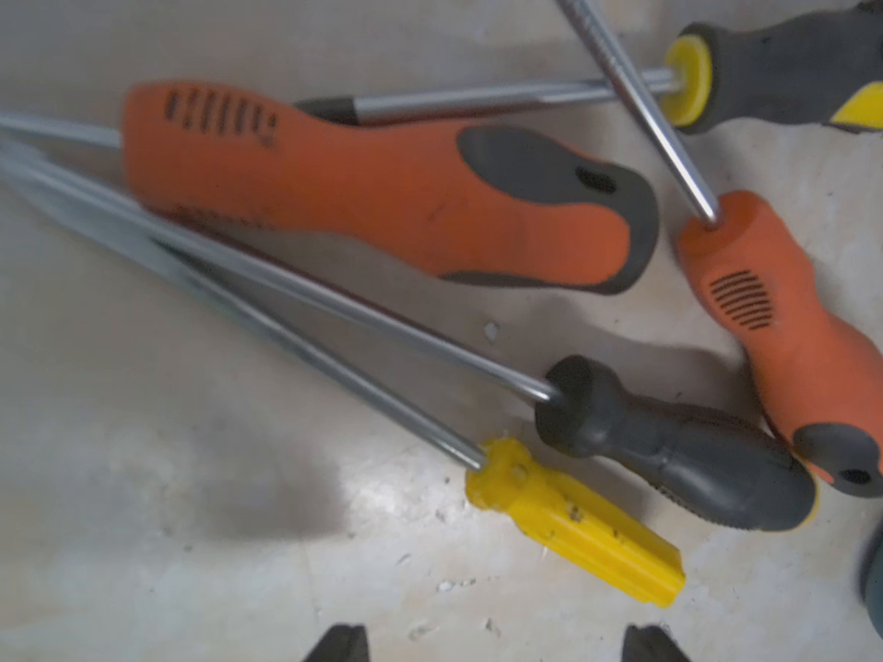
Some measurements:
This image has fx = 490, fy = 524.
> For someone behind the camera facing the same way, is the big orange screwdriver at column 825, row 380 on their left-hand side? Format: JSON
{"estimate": "no"}
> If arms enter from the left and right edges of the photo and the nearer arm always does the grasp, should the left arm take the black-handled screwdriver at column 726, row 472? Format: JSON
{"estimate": "no"}
